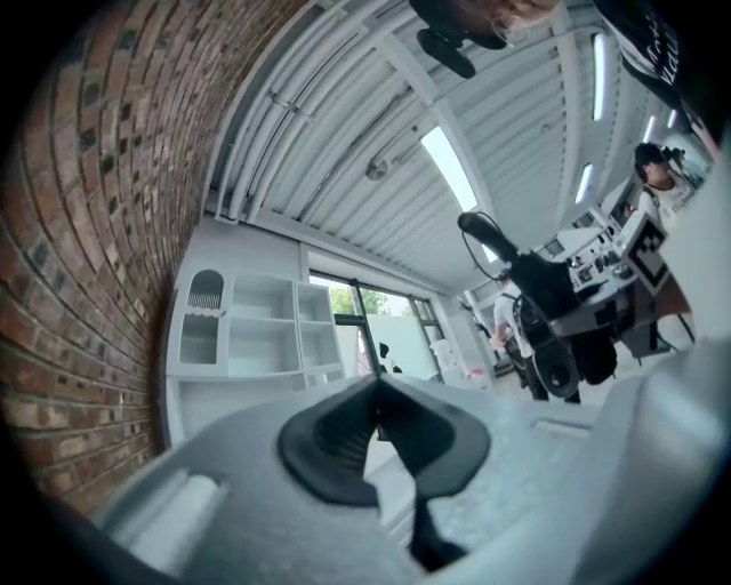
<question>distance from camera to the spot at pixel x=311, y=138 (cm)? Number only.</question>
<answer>109.2</answer>
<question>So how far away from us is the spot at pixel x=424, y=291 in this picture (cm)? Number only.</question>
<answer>372.5</answer>
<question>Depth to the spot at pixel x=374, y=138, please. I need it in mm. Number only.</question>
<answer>1206</answer>
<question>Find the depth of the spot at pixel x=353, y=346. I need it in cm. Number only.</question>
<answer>210.6</answer>
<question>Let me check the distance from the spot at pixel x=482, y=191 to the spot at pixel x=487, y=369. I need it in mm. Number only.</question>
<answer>3283</answer>
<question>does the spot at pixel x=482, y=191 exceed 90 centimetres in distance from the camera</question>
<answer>yes</answer>
